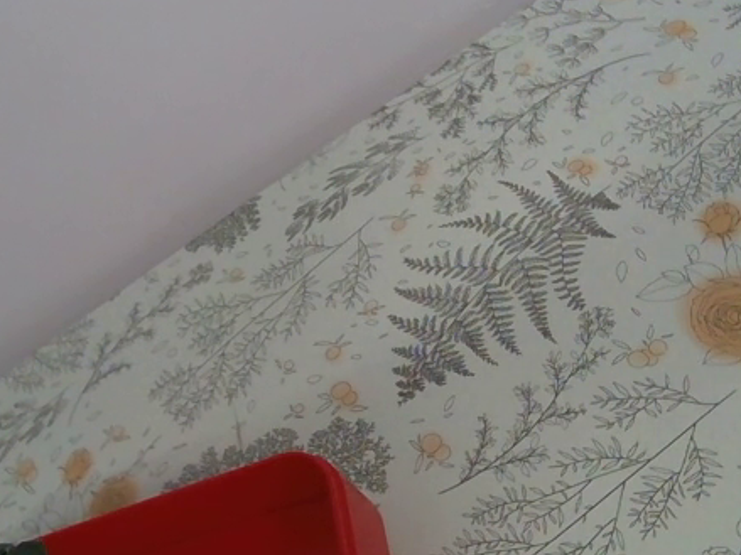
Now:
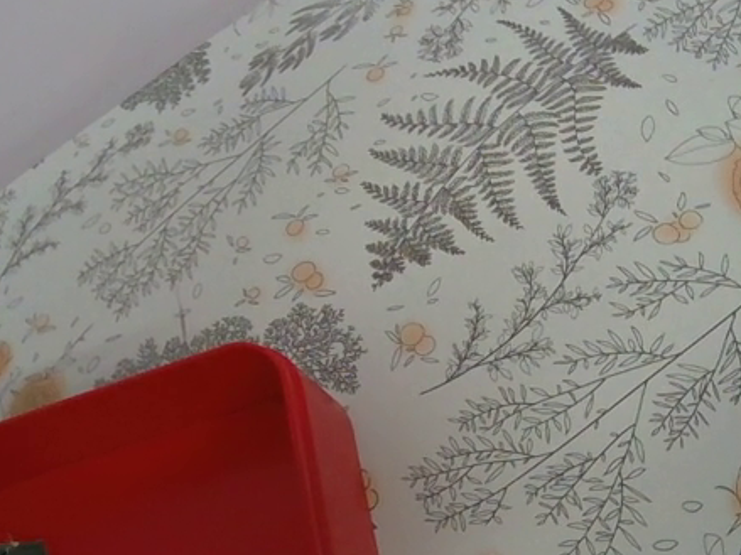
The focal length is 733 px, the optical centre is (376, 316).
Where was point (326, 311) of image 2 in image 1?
[360, 423]
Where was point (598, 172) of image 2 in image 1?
[582, 308]
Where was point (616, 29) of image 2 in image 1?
[595, 189]
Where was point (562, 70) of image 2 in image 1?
[552, 222]
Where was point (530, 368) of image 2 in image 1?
[529, 471]
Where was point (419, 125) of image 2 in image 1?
[435, 267]
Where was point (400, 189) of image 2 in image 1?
[420, 321]
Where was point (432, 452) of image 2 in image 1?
[450, 543]
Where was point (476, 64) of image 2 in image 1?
[481, 217]
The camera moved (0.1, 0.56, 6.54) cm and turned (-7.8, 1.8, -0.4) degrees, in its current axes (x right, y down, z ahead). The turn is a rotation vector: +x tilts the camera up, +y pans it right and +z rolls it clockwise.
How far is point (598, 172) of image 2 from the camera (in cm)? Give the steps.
Same point in image 1: (582, 308)
Lens distortion: small
Without the rotation = (582, 308) rotated by (7.8, -1.8, 0.4) degrees = (560, 209)
Shift in x = 560 - 598 = -38 px
Pixels from centre = 560 - 376 = 184 px
Depth = (focal length * move right - pixels from centre * move ahead) / shift = (733 * 0.1 - 184 * 6.54) / (-38) = (73.3 - 1203.36) / (-38) = -1130.06 / (-38) = 29.7 cm
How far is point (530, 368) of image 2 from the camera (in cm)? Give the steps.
Same point in image 1: (529, 471)
Lens distortion: small
Without the rotation = (529, 471) rotated by (7.8, -1.8, 0.4) degrees = (502, 369)
Shift in x = 502 - 530 = -28 px
Pixels from centre = 502 - 376 = 126 px
Depth = (focal length * move right - pixels from centre * move ahead) / shift = (733 * 0.1 - 126 * 6.54) / (-28) = (73.3 - 824.04) / (-28) = -750.74 / (-28) = 26.8 cm
